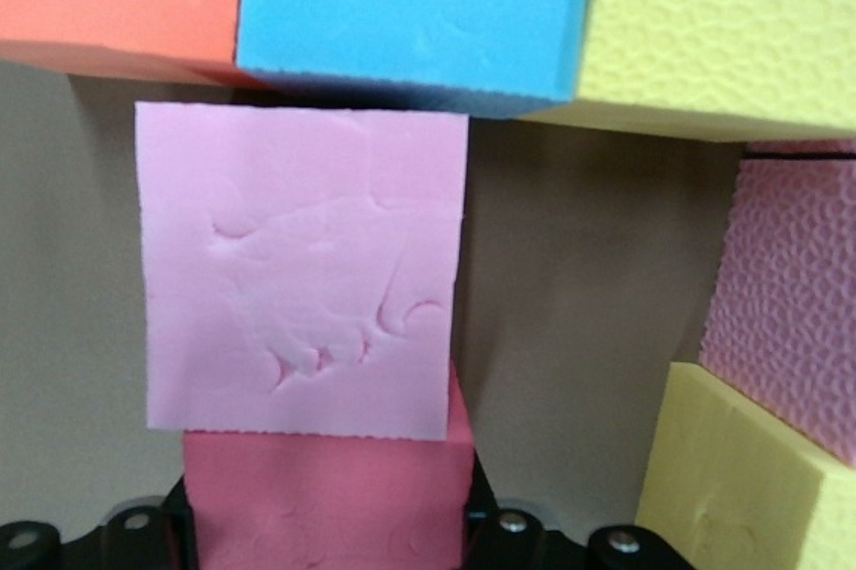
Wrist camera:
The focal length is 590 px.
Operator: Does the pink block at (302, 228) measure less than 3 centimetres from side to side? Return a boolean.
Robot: False
